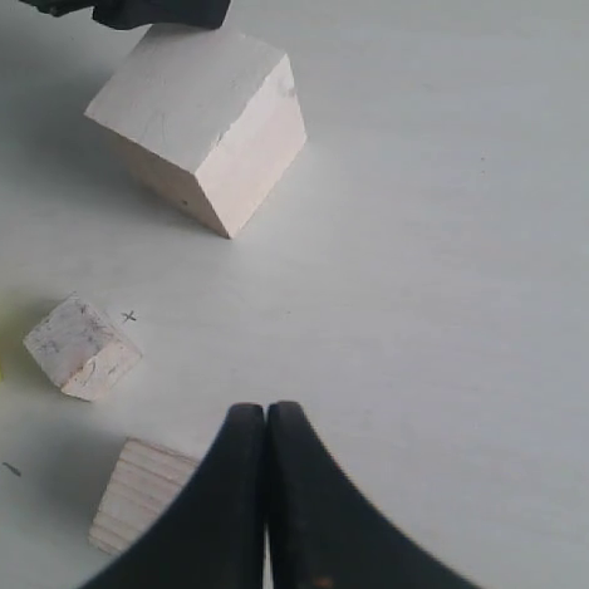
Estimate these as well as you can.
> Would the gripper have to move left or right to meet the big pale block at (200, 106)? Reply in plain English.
For alignment with the big pale block at (200, 106), the direction of travel is left.
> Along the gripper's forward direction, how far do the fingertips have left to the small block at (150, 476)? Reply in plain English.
The approach depth from the fingertips to the small block at (150, 476) is about 0.136 m.
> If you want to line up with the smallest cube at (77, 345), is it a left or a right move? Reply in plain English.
Measured against the claw, the smallest cube at (77, 345) lies left.
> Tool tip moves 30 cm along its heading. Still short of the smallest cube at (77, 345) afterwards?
nope
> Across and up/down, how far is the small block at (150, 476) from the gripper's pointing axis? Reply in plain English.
In the gripper's frame, pointing the fingers straight at the small block at (150, 476) calls for a shift of 0.050 m left and 0.112 m down.
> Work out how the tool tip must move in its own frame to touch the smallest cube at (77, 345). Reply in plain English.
The hand-frame displacement from the fingertips to the smallest cube at (77, 345) is 0.094 m left, 0.074 m down and 0.193 m forward.
